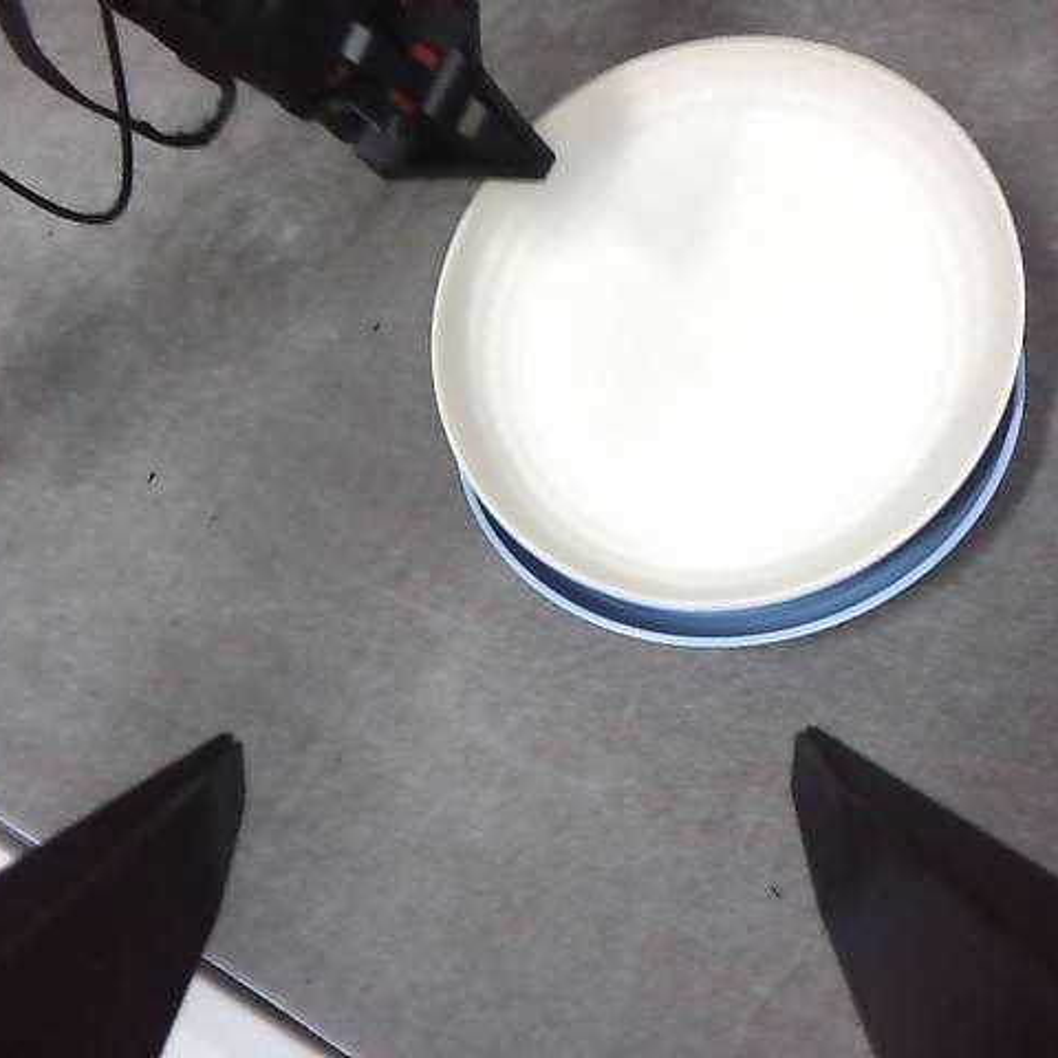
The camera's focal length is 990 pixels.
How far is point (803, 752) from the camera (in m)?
0.120
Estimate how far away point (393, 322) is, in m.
0.437
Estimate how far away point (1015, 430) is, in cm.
32.2
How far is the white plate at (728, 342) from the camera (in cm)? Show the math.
True size ~ 20.6 cm
Edges: (536, 553), (924, 98)
Size in the image = sqrt((924 - 536)**2 + (553 - 98)**2) = 598 px
Distance = focal length * true size / size in the image = 990 * 20.6 / 598 = 34.1 cm
